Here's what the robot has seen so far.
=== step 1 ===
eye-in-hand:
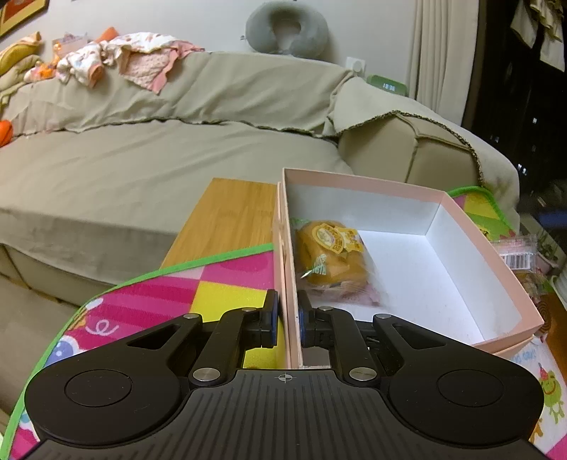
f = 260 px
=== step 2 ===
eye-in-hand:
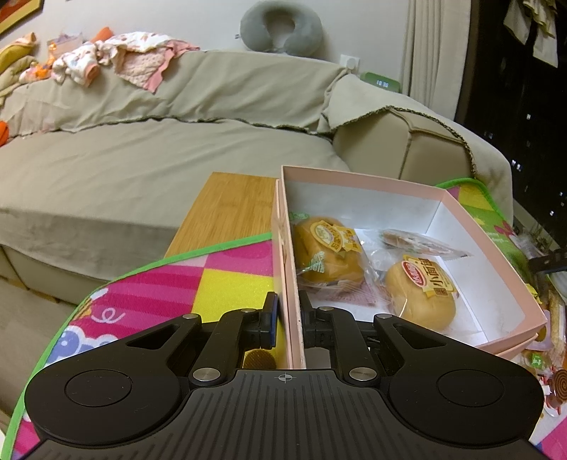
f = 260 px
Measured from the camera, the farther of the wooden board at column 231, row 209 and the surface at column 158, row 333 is the wooden board at column 231, row 209.
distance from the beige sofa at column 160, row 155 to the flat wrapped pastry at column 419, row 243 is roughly 58.1 centimeters
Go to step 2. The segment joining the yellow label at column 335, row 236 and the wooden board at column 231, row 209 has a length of 14.9 centimeters.
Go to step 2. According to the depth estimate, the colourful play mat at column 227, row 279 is 21.1 centimeters from the camera.
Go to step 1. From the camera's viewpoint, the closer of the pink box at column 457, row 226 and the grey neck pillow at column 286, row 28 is the pink box.
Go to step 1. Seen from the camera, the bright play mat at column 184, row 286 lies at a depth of 20.2 centimeters.
